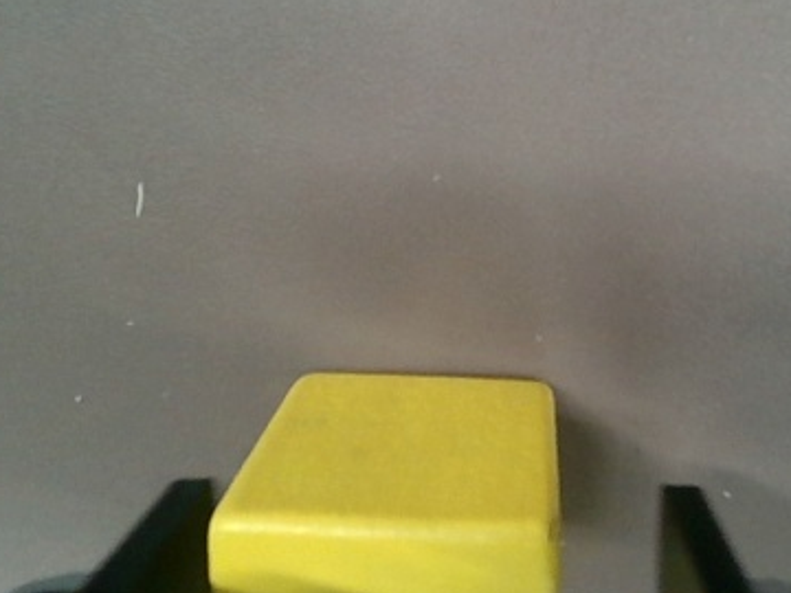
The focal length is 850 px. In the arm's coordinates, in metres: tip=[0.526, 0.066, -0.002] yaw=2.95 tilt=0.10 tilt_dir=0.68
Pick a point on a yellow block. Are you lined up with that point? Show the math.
Yellow block: at (390, 532)
Where the gripper would land: (446, 514)
Offset right in the image ~ -0.002 m
Offset up in the image ~ 0.022 m (measured parallel to the ground, though from here the point appears below the landing spot)
Image right, in the arm's axes = (cos(yaw), sin(yaw)) = (cos(2.95), sin(2.95)) = (-0.982, 0.190)
Image up, in the arm's axes = (-sin(yaw), cos(yaw)) = (-0.190, -0.982)
Move = offset right * image right + offset up * image up = -0.002 * (-0.982, 0.190) + 0.022 * (-0.190, -0.982) = (-0.002, -0.022) m
New position = tip + move = (0.526, 0.066) + (-0.002, -0.022) = (0.524, 0.044) m
Distance to move = sqrt((-0.002)**2 + (-0.022)**2) = 0.022 m
Lined up (within 0.02 m)? 0.022 >= 0.02, so no
